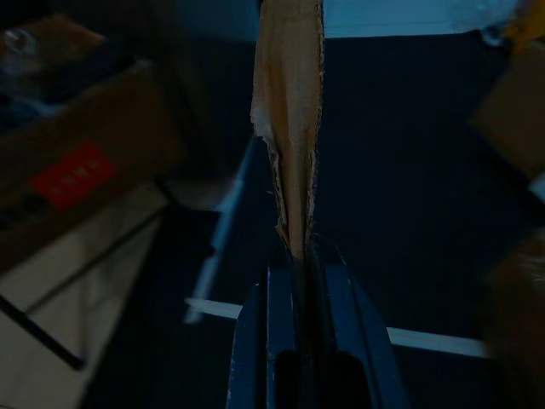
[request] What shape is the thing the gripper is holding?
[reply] long, narrow strip
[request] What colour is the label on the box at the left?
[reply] red
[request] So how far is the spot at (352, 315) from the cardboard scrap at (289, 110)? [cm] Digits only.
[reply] 5.5
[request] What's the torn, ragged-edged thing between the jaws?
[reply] It's a torn piece of cardboard.
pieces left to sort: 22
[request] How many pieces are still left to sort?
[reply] There are 22 pieces left to sort.
